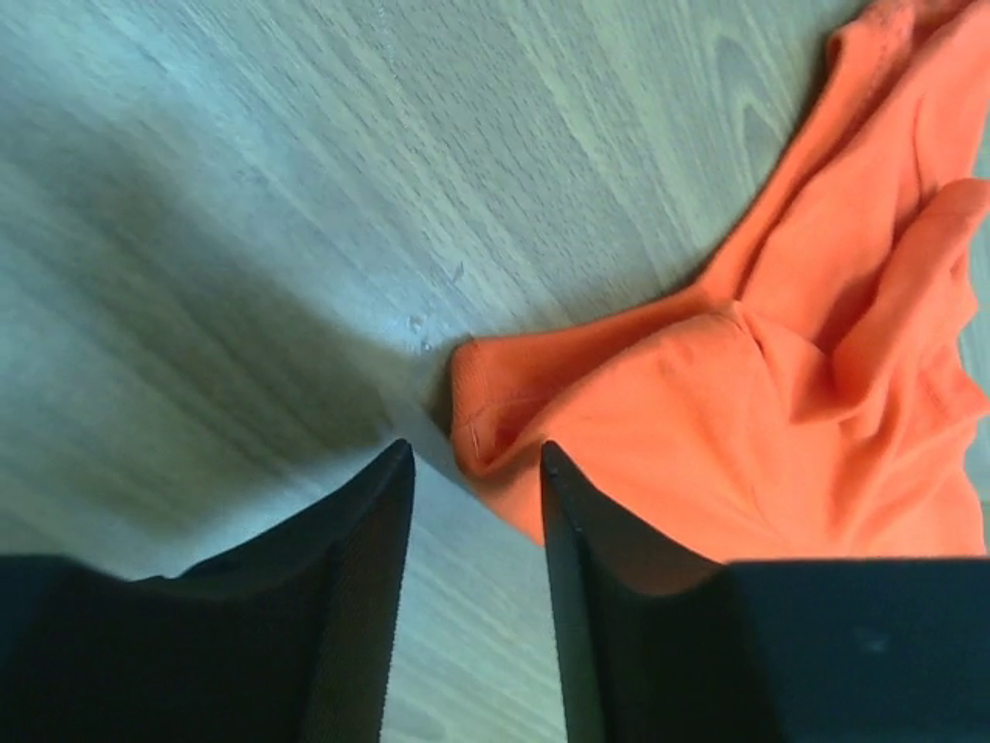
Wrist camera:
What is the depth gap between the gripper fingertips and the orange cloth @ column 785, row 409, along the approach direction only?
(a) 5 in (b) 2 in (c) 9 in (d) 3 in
(b)
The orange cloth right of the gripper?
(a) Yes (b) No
(a)
